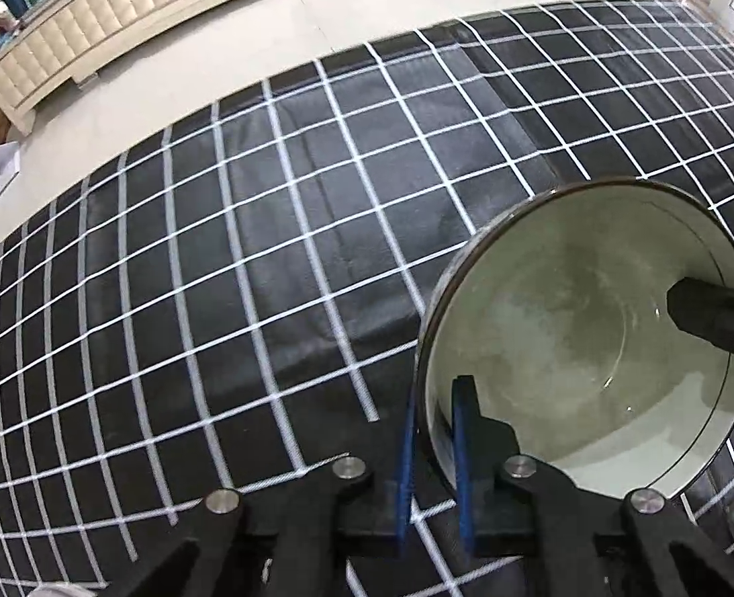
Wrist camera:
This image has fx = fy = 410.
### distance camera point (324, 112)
311 millimetres.

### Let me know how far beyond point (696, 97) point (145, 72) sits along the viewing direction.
782 millimetres.

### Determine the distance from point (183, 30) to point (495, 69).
1337 millimetres.

